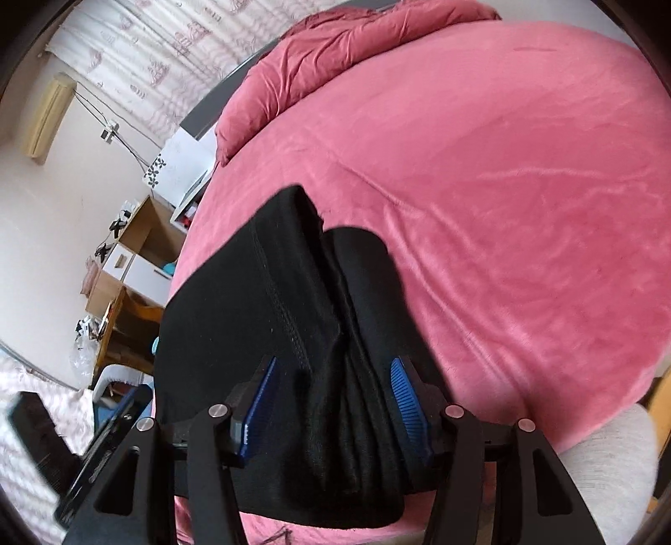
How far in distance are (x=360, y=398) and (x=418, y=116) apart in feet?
1.20

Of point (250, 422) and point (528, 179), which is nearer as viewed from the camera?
point (250, 422)

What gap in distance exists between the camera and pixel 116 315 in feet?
3.57

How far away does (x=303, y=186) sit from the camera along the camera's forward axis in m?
0.36

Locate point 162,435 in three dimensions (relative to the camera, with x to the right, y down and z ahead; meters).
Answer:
(-0.057, 0.047, 0.061)

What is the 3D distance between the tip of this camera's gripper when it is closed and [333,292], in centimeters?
5.4

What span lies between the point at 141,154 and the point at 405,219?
95.61 inches

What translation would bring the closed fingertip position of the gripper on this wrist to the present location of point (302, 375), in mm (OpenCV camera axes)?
(-20, 13, 21)

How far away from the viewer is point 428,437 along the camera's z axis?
6.4 centimetres

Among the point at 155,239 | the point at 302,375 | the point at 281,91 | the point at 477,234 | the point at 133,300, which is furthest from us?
the point at 155,239

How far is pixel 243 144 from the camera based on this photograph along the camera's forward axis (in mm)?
1000

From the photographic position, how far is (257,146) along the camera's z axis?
782 millimetres

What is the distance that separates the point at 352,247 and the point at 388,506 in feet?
0.56

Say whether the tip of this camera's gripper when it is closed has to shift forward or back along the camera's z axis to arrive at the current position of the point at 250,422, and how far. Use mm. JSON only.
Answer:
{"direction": "back", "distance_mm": 58}

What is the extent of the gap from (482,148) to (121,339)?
6.734ft

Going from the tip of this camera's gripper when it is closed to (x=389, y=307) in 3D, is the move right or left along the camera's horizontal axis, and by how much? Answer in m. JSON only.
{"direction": "right", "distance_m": 0.034}

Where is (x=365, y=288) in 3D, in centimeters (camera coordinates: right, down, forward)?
(2.1, -0.3, 16.6)

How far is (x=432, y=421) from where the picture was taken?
69 mm

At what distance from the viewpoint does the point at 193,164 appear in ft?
5.42

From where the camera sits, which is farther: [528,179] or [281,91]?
[281,91]

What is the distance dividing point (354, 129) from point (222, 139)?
0.93 meters

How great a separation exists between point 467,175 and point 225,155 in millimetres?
1171

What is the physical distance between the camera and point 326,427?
122 millimetres

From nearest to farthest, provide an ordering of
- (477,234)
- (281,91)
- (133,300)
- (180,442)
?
(180,442)
(477,234)
(281,91)
(133,300)

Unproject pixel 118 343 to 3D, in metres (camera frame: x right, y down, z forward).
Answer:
(-1.467, 0.344, 1.276)

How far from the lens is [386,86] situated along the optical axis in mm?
437

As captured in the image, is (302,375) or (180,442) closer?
(180,442)
